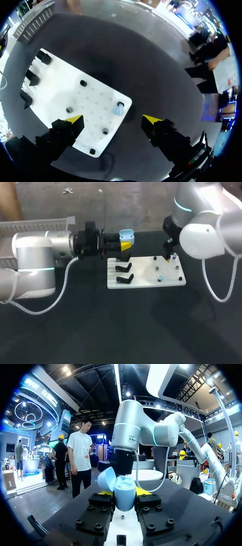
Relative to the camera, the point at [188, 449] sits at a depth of 2.0 m.
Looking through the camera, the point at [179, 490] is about 0.4 m away.
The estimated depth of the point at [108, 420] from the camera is 5.5 m.
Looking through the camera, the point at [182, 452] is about 1.7 m away.
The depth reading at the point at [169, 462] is 2.4 m.
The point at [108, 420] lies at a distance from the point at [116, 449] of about 6.0 m.
